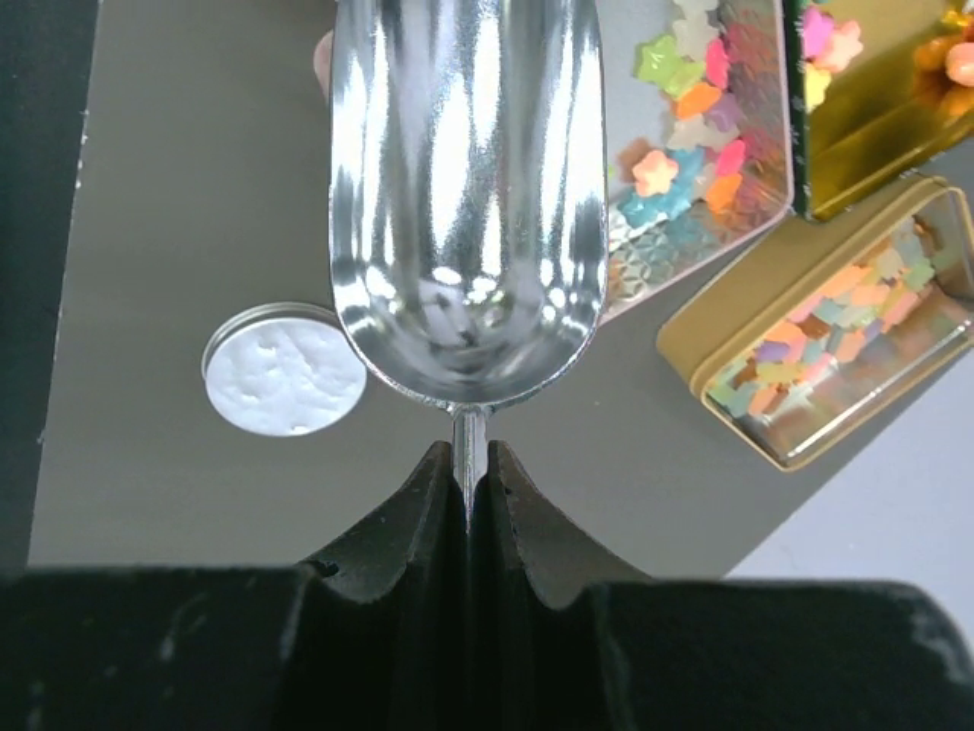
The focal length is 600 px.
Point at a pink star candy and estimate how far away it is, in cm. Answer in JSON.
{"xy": [843, 46], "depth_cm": 28.9}
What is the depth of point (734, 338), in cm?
36.6
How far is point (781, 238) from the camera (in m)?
0.373
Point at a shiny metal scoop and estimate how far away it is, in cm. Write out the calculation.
Location: (472, 250)
Edge pixels: (331, 257), (606, 257)
Apparent span = 606 - 331 = 275 px
True span ≈ 5.6 cm
Depth = focal length × true span / apparent span = 600 × 5.6 / 275 = 12.2 cm
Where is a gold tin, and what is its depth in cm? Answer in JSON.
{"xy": [888, 328], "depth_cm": 47.3}
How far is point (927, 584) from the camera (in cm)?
56.1
